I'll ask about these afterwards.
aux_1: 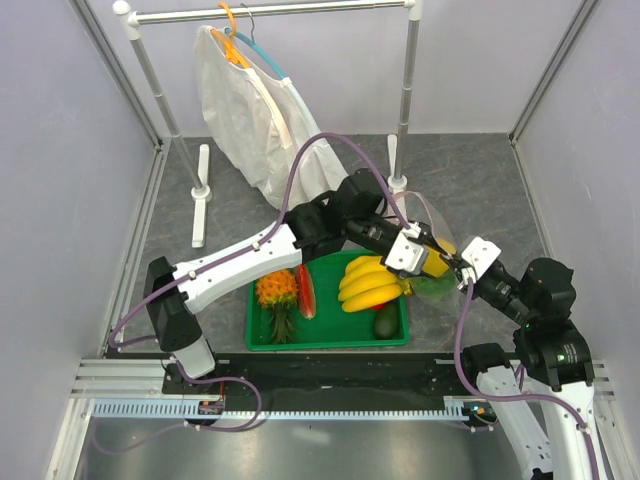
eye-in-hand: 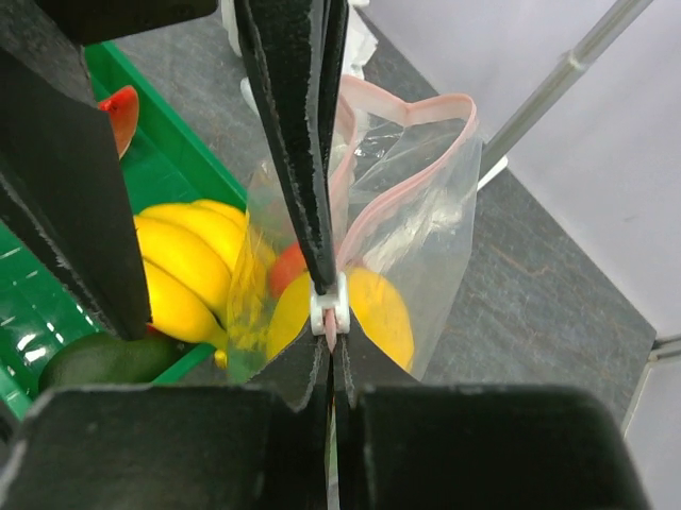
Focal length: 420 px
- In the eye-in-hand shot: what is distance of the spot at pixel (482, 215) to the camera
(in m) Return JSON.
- {"estimate_m": 0.626}
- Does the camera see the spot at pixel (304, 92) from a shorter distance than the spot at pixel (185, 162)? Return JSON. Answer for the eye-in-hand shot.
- {"estimate": true}
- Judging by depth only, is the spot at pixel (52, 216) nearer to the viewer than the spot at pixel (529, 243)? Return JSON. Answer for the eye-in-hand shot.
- {"estimate": true}
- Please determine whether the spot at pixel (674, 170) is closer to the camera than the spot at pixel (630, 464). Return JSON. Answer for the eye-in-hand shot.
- {"estimate": false}
